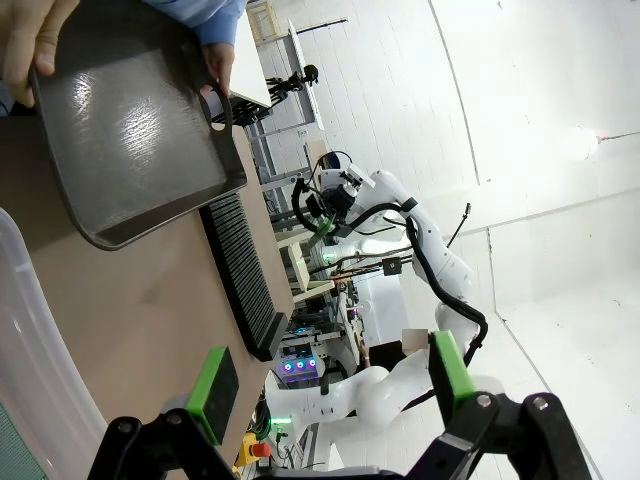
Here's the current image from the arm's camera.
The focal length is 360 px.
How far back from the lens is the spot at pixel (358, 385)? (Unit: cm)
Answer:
~100.6cm.
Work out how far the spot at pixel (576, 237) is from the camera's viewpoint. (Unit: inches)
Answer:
~165.3in.
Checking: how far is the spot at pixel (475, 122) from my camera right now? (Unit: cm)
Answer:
~395.8cm.
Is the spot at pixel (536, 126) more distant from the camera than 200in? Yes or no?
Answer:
No.
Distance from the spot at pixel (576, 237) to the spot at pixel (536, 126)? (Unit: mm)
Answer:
~1675mm.
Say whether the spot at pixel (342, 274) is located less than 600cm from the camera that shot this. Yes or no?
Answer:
Yes.
